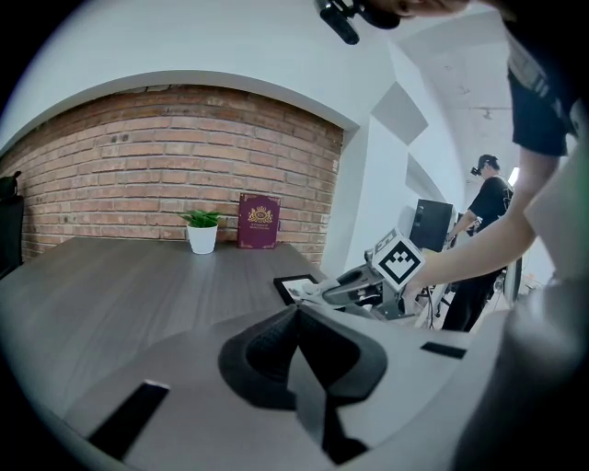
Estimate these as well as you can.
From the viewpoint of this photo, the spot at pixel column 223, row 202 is 553 mm away.
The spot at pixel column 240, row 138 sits 506 mm from the camera.
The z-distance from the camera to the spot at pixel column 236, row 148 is 512 mm.
